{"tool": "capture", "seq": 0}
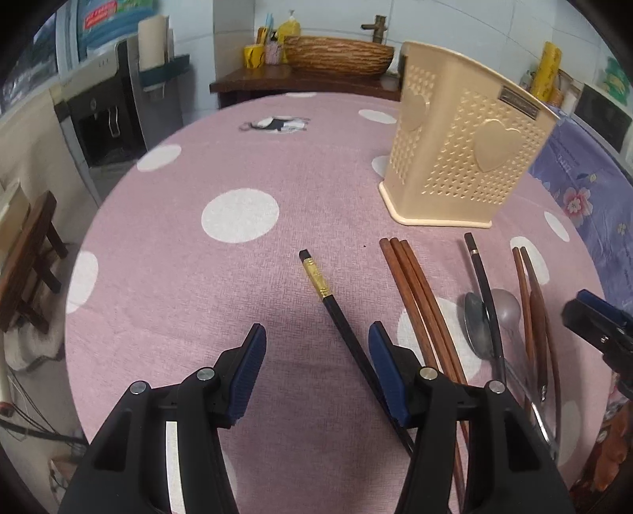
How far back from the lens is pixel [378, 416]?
Around 119 mm.
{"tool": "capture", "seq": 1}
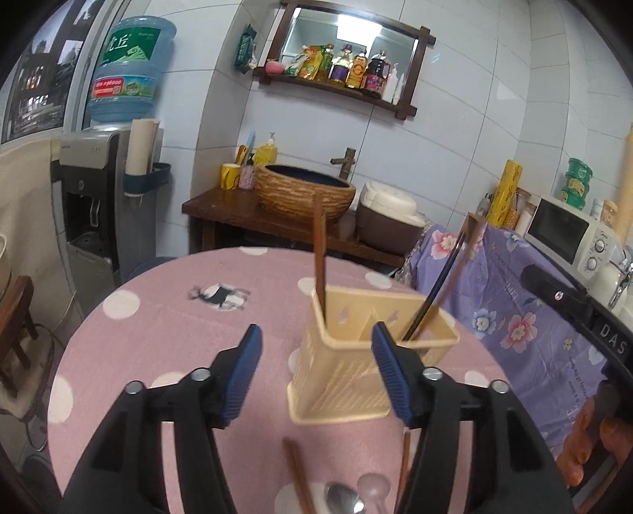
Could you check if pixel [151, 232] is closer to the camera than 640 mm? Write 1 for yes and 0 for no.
0
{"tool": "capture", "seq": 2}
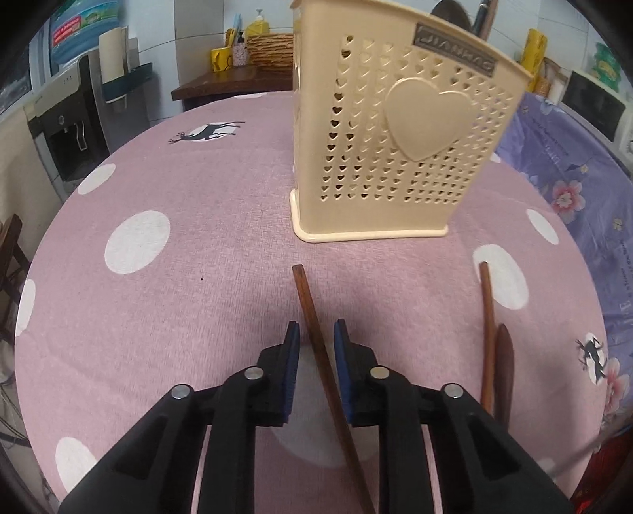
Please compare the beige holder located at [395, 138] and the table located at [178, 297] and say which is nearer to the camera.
It looks like the beige holder is nearer.
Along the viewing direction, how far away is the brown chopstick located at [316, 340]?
130 mm from the camera.
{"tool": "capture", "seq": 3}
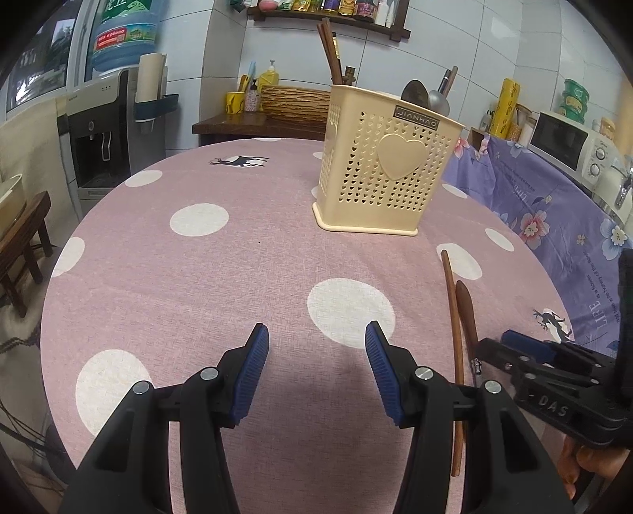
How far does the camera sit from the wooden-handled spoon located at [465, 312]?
I'd say 196 mm.
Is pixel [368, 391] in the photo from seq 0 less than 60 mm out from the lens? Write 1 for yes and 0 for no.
0
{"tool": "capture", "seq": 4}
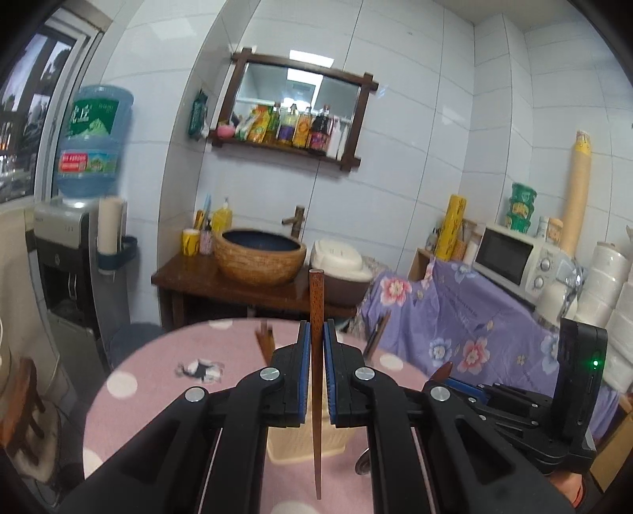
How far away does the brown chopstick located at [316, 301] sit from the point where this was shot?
Somewhere near 117 mm.
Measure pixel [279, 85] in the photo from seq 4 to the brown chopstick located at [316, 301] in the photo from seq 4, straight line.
They're about 1307 mm apart.
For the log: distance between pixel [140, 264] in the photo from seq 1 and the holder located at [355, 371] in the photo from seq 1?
Straight line: 955 mm.
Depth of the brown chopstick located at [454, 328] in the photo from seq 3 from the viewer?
Its depth is about 187 mm.
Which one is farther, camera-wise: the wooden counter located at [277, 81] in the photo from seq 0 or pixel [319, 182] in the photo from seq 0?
It would be the wooden counter located at [277, 81] in the photo from seq 0.
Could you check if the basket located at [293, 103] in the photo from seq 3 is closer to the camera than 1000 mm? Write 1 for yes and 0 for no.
1
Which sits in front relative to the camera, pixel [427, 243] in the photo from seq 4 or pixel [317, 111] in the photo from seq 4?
That's pixel [317, 111] in the photo from seq 4.
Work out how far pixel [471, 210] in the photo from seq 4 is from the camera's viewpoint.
Somewhere near 1188 mm.
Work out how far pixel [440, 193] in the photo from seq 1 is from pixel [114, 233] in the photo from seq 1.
About 1463 mm apart.
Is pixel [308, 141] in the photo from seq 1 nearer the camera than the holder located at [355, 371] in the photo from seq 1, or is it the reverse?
Going with the holder located at [355, 371] in the photo from seq 1.
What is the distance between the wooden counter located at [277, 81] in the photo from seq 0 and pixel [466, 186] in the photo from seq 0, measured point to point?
I get 669 mm.
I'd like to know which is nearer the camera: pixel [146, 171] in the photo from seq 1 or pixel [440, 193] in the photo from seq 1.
Pixel [146, 171] in the photo from seq 1 is nearer the lens.
